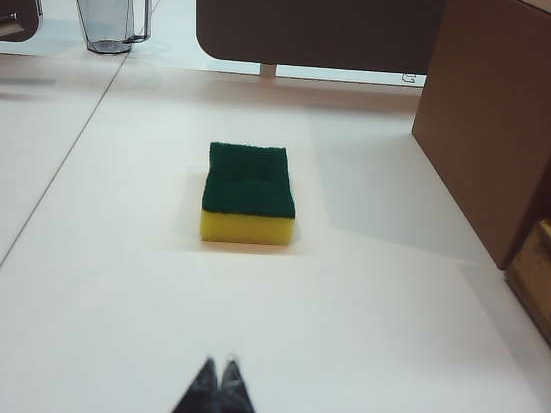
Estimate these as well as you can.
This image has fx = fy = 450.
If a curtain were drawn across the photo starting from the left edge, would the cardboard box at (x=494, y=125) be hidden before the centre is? No
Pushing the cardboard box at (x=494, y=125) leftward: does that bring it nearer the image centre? Yes
